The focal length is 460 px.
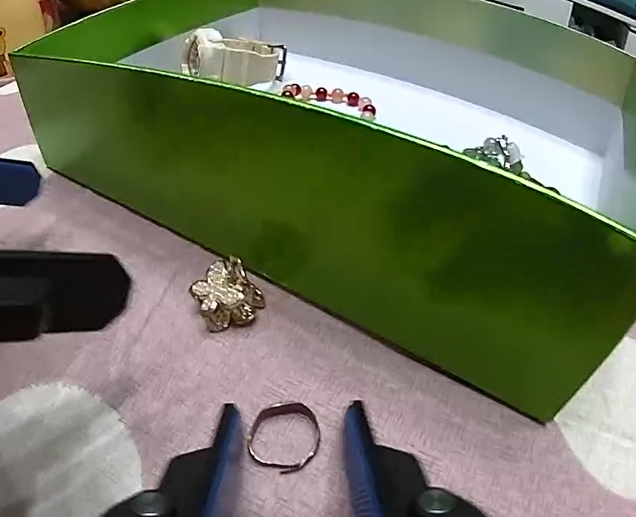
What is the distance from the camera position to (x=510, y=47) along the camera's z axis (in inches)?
9.44

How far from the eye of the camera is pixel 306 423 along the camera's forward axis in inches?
4.97

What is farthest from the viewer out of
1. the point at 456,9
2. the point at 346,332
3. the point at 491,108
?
the point at 491,108

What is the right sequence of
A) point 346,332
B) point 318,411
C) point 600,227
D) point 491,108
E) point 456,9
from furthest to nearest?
point 491,108 → point 456,9 → point 346,332 → point 318,411 → point 600,227

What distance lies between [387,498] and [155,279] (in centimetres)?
12.0

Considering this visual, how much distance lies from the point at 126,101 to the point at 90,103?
2.7cm

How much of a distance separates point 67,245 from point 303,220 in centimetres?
11.5

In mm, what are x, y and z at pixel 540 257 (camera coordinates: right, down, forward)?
(50, -1, 94)

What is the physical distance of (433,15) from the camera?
0.254 m

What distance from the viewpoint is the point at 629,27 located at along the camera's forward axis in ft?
4.166

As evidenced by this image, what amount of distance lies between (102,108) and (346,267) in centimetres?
11.1

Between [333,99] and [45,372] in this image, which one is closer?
[45,372]

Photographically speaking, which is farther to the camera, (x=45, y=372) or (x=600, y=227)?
(x=45, y=372)

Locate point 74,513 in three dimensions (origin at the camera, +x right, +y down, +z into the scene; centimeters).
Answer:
(-6.8, 7.1, 10.1)

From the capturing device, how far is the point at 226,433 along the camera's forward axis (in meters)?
0.104

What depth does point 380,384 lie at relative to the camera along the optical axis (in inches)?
5.37

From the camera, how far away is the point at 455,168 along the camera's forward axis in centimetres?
9.4

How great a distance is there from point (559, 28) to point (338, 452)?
25.1 centimetres

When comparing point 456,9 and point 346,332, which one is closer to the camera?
point 346,332

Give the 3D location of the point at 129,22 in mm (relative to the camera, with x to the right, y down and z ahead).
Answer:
(-110, -144, 232)

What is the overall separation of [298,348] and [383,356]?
0.027 metres

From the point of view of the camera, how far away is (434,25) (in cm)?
25.9

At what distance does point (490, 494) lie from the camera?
0.110 m
